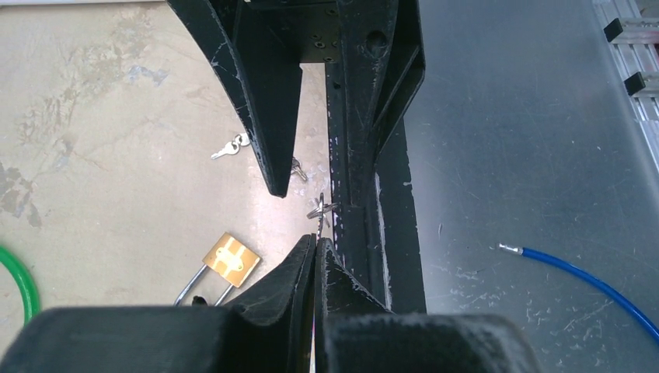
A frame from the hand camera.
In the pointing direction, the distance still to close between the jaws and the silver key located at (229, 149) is 269 mm.
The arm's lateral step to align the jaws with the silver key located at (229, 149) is 137 mm left.
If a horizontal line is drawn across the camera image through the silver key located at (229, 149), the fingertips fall below it.
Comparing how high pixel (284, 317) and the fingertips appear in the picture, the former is lower.
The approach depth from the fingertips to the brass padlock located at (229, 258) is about 128 mm.
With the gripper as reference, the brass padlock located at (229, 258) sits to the left.
